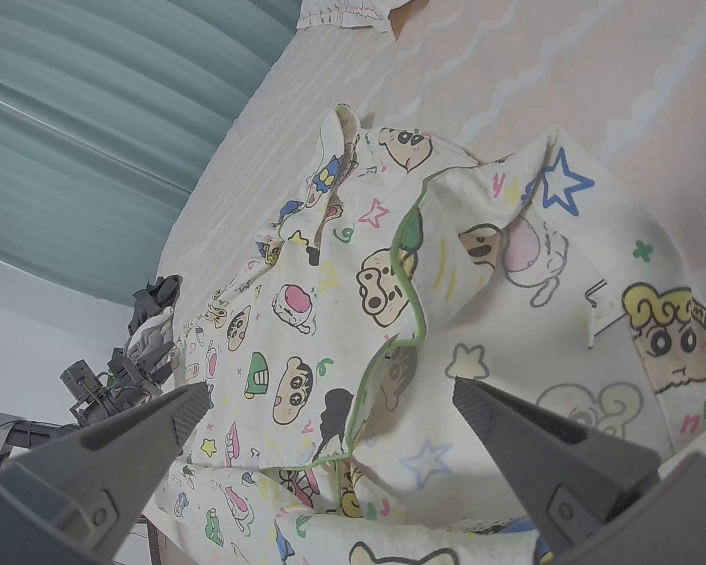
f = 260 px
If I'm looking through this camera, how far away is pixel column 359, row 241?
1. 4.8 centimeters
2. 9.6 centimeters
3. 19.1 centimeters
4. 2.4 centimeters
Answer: 3.
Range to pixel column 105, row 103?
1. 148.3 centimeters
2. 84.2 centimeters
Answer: 2.
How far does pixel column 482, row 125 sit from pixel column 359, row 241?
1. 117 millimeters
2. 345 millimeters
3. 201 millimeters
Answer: 1.
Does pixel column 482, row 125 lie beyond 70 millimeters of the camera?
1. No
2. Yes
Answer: 2.
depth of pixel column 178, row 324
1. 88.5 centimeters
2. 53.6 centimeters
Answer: 2.
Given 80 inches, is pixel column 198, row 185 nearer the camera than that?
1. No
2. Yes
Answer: 2.
